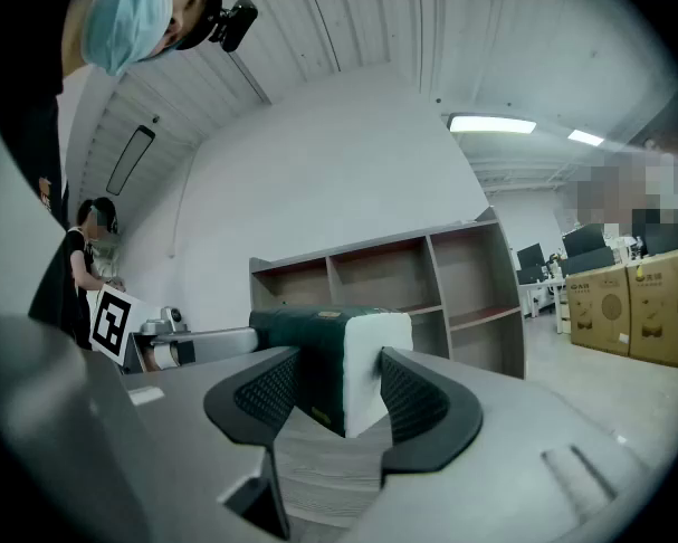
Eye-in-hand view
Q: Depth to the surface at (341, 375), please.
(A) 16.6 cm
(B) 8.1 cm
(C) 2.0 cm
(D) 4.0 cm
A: (B)
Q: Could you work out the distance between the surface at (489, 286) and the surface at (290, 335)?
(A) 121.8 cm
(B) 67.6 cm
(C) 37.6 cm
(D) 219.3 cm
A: (B)
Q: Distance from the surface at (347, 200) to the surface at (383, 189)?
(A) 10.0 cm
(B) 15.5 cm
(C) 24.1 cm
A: (B)
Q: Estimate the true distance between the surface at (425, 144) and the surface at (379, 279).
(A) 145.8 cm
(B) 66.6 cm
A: (B)
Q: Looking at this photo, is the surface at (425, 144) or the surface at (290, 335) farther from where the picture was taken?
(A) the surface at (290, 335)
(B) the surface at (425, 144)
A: (B)
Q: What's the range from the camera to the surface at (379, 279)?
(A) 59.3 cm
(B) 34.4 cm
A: (A)
